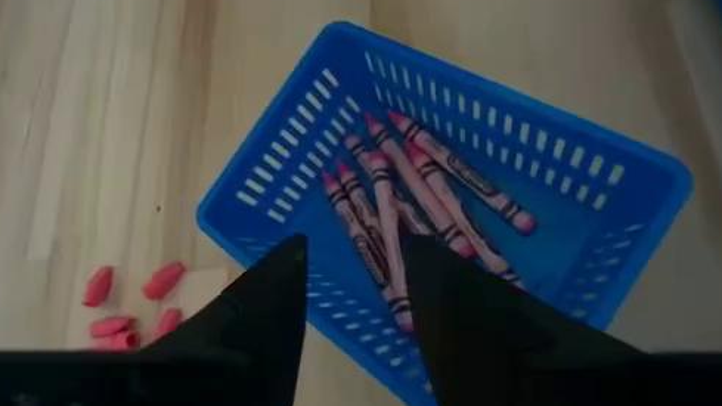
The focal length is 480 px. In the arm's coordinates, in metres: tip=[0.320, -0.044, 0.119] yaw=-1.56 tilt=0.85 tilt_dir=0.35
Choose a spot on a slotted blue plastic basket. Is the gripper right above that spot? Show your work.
Slotted blue plastic basket: at (604, 188)
Spot straight below the gripper: (443, 327)
Offset right in the image ≈ 0.069 m
Offset up in the image ≈ 0.043 m
Image right, in the arm's axes = (cos(yaw), sin(yaw)) = (cos(-1.56), sin(-1.56)) = (0.011, -1.000)
Image up, in the arm's axes = (-sin(yaw), cos(yaw)) = (1.000, 0.011)
Move = offset right * image right + offset up * image up = 0.069 * (0.011, -1.000) + 0.043 * (1.000, 0.011) = (0.044, -0.069) m
Target = tip + move = (0.320, -0.044) + (0.044, -0.069) = (0.364, -0.113) m
Distance to move = sqrt(0.044^2 + (-0.069)^2) = 0.082 m
Lined up (within 0.02 m)? 0.082 >= 0.02, so no
